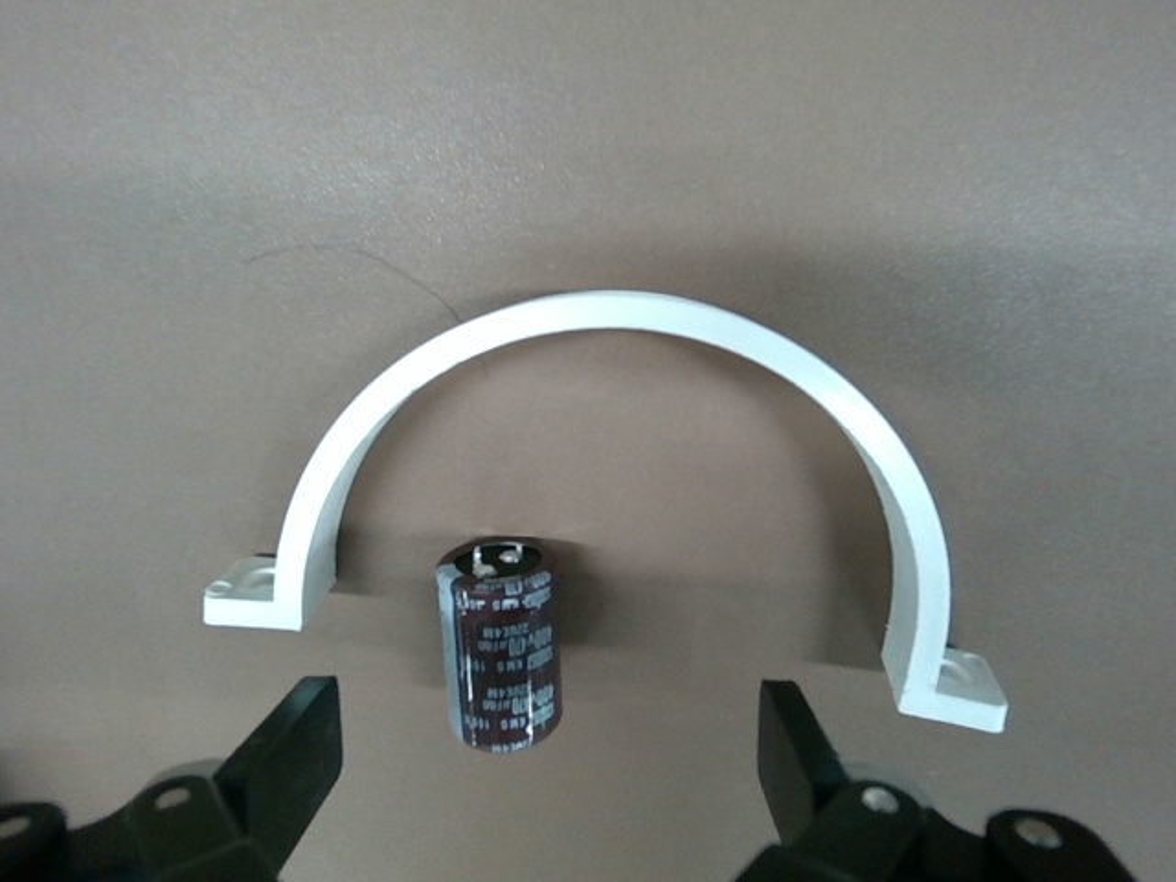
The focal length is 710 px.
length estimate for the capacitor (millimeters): 53
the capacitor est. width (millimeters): 28
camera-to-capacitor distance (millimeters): 167
